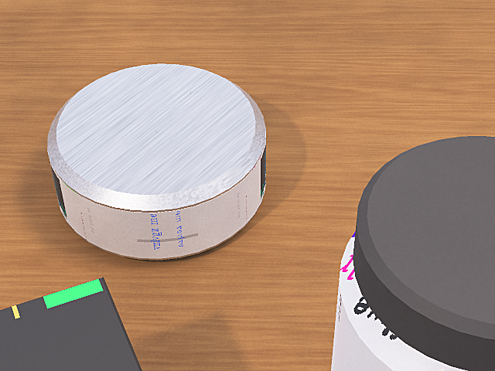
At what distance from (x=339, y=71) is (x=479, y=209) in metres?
0.26

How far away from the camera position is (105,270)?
0.36m

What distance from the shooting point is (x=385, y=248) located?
18.7 cm

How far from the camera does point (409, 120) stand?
424 mm

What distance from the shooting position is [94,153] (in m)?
0.36

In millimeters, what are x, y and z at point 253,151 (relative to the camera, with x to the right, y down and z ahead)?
(2, -13, 361)

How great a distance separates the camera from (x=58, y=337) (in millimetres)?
265

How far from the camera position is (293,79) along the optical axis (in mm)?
445

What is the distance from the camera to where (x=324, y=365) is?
0.33 m

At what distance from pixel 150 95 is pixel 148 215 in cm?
6.1

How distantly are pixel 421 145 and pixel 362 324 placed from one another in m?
0.04

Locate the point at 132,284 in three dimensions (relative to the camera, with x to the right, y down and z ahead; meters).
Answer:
(-0.043, 0.037, 0.358)

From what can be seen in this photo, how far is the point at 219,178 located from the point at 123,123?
0.160ft

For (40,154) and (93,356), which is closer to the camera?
(93,356)

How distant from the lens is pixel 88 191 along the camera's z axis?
347 millimetres

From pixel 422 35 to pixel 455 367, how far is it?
1.015ft

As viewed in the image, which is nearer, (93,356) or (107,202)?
(93,356)

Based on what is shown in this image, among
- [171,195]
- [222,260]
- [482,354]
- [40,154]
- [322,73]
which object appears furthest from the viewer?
[322,73]

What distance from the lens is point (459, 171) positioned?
202 mm

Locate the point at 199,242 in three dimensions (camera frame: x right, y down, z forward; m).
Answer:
(-0.018, 0.021, 0.360)

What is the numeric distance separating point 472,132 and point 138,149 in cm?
15.1

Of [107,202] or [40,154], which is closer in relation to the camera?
[107,202]

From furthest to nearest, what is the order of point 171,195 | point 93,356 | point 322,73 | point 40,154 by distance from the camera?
point 322,73 → point 40,154 → point 171,195 → point 93,356
